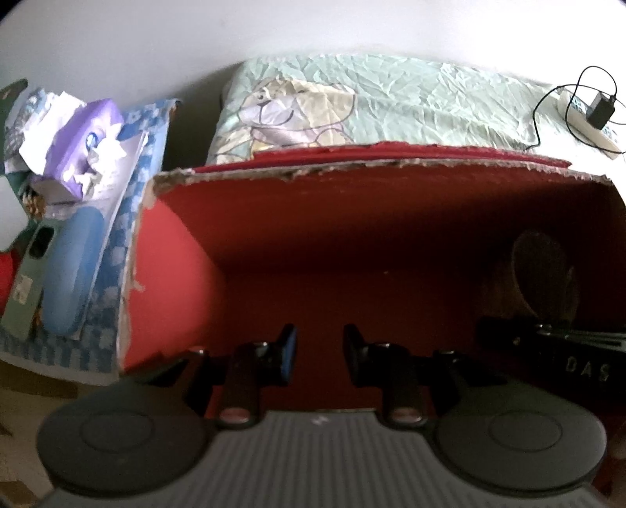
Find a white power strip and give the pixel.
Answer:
(591,129)

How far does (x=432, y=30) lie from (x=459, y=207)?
0.426 meters

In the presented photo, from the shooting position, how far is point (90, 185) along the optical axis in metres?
0.291

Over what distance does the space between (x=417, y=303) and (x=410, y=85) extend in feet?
1.095

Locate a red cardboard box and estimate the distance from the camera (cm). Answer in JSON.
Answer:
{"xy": [188, 250], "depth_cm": 15.6}

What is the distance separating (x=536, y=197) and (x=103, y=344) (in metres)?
0.391

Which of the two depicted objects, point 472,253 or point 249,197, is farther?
point 472,253

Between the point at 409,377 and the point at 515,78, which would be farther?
the point at 515,78

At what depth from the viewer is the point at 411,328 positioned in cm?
21.8

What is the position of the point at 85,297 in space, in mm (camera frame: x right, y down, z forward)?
(-254, 40, 233)

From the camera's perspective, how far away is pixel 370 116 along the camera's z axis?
327mm

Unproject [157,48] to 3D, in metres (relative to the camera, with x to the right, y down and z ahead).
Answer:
(-0.287, -0.368, 0.344)

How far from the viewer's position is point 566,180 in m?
0.135

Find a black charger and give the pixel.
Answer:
(601, 110)

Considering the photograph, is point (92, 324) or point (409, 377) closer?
point (409, 377)

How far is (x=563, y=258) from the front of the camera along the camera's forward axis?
0.189 meters

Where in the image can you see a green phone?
[29, 270]

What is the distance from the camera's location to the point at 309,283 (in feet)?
0.763

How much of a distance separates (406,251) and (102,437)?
20.6cm

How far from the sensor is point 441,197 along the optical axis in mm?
151

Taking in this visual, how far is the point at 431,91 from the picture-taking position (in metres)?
0.363

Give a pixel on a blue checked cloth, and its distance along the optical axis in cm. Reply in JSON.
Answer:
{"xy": [114, 274], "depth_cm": 25.4}

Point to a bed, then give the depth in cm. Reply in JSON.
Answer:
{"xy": [430, 102], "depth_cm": 35.2}
